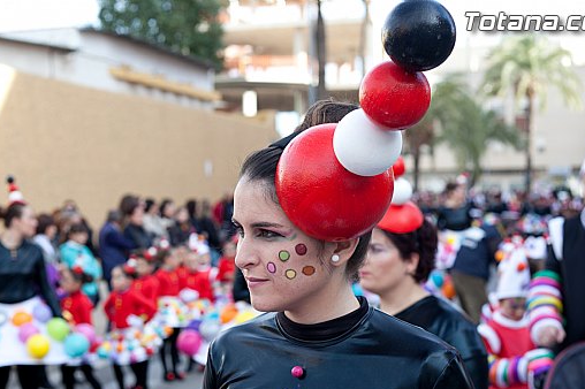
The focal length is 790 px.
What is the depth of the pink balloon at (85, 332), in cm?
687.5
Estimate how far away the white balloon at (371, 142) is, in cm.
157.9
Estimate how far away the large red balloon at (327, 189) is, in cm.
166.9
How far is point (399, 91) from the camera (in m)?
1.52
